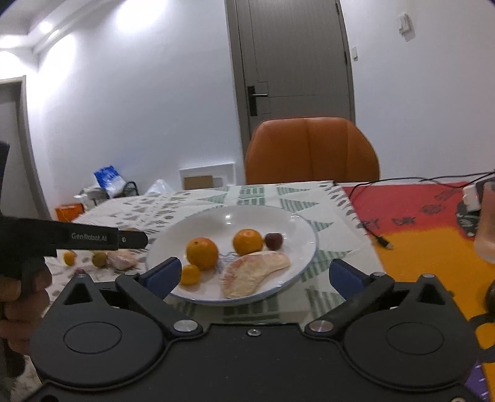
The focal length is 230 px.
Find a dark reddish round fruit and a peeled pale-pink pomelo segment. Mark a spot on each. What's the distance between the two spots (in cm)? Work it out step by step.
Dark reddish round fruit: at (274, 241), depth ≈ 29.3 cm
Peeled pale-pink pomelo segment: at (254, 272), depth ≈ 24.3 cm
Offset across the image ≈ 3.7 cm
Depth offset = 29.3 − 24.3 = 5.0 cm
Distance = √(offset across the image² + depth offset²) = √(3.7² + 5.0²) = 6.2 cm
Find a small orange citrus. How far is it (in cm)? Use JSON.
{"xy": [189, 274], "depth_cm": 24.3}
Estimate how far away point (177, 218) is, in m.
0.433
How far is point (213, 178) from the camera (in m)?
1.811
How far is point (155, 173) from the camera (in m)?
1.861
